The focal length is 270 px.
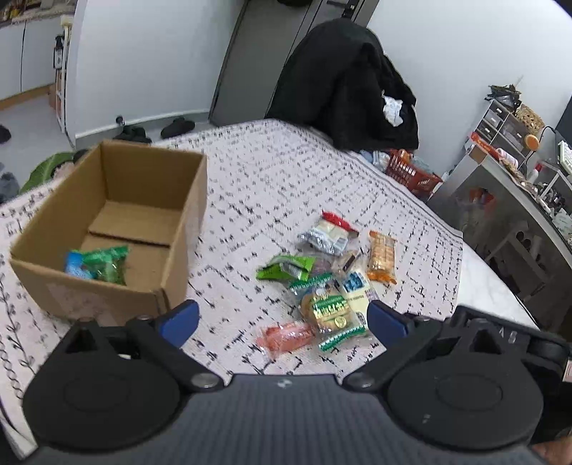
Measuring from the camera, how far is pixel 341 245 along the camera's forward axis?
365mm

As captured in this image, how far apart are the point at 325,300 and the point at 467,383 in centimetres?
22.1

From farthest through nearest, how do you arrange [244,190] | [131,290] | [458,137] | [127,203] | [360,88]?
1. [458,137]
2. [360,88]
3. [244,190]
4. [127,203]
5. [131,290]

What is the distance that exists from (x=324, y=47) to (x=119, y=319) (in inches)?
28.27

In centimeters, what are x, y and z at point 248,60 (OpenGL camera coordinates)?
(-19.3, 100.7, -124.6)

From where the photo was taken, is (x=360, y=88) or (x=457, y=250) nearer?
(x=457, y=250)

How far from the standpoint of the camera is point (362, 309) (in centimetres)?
28.7

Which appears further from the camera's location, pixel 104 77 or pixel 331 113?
pixel 104 77

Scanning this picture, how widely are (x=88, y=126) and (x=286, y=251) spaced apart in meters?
1.278

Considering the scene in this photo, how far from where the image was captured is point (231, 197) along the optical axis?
0.403m

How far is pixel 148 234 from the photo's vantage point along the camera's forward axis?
0.295 m

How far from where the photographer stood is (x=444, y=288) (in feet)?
1.337

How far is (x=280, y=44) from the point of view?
3.595 feet

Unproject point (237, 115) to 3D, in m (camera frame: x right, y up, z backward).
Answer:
(-0.272, 0.734, -1.449)

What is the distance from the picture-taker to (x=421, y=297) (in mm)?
368

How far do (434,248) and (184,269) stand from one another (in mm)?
477

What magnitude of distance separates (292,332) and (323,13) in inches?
52.26

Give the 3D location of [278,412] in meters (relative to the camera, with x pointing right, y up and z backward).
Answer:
(-0.001, -0.038, -0.049)

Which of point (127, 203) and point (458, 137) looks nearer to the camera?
point (127, 203)

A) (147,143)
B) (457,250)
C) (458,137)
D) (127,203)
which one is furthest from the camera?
(147,143)

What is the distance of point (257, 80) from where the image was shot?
4.167ft

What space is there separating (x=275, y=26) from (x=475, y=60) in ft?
3.222

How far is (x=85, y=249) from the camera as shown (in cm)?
25.3
